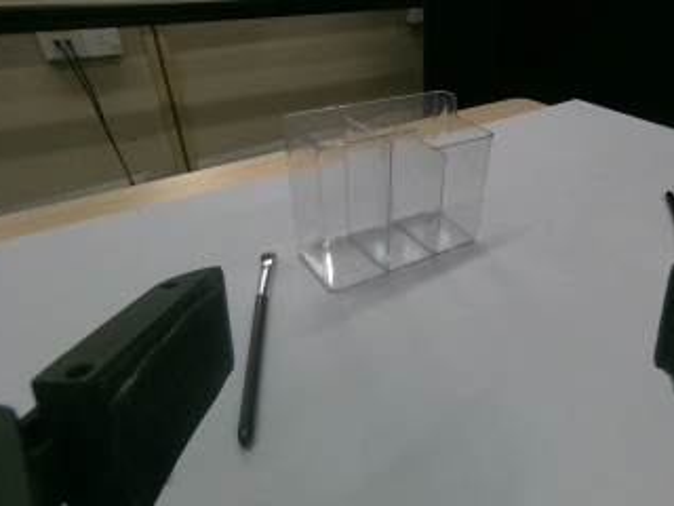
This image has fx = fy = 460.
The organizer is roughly 13 cm across.
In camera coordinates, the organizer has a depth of 26 cm.
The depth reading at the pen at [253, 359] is 25 cm.
